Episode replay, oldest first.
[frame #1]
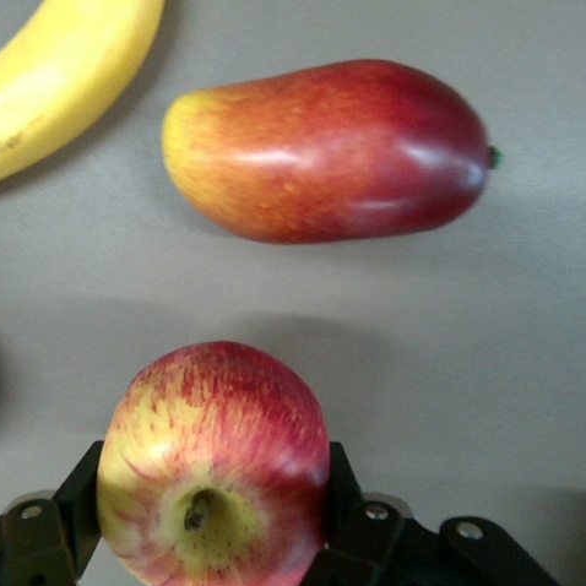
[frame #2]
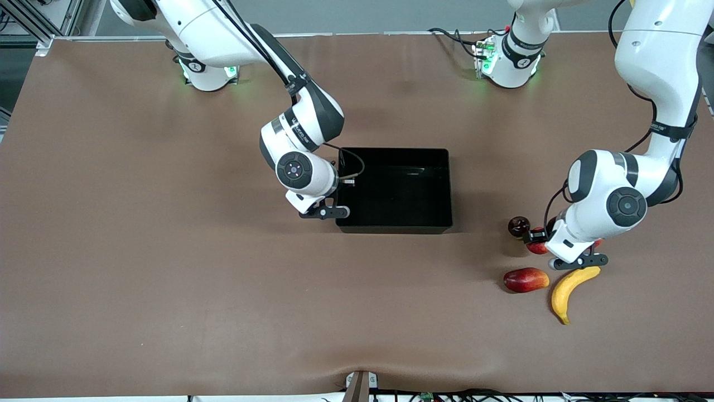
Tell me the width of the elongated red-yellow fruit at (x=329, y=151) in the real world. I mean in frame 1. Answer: Something like 60 mm.
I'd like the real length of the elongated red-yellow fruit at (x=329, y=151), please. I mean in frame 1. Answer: It's 115 mm long.
